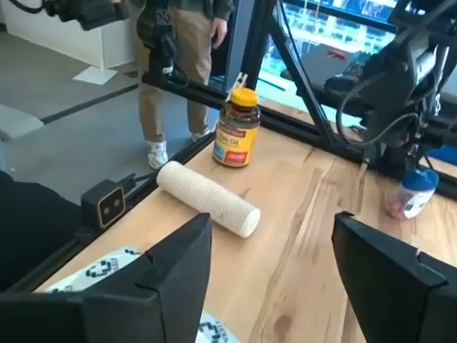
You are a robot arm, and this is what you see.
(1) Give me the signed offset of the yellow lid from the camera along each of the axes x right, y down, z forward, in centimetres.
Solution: (-0.4, -12.3, 51.5)
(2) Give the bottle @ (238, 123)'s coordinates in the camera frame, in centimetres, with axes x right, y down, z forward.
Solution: (-1.5, -8.3, 52.4)
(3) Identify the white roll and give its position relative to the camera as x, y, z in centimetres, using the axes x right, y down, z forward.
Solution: (-8.0, 2.4, 44.5)
